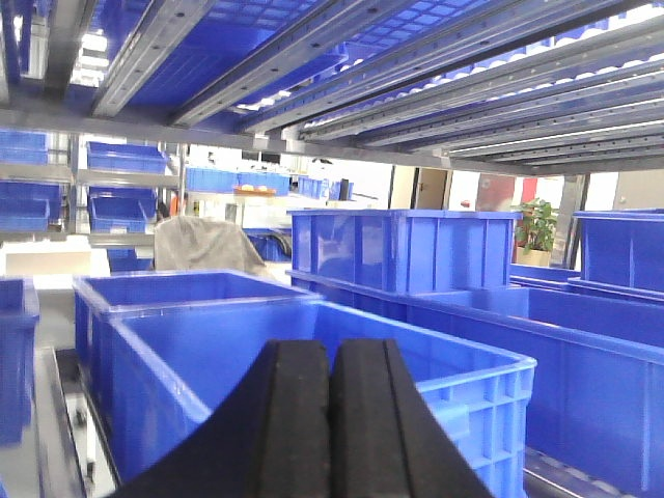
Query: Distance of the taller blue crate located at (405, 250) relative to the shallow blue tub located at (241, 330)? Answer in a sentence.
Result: From the shallow blue tub located at (241, 330) to the taller blue crate located at (405, 250) it is 14.0 inches.
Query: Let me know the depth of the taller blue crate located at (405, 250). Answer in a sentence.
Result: The distance from the camera to the taller blue crate located at (405, 250) is 36.7 inches.
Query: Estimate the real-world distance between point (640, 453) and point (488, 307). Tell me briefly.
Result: As the crow flies, point (640, 453) to point (488, 307) is 18.0 inches.
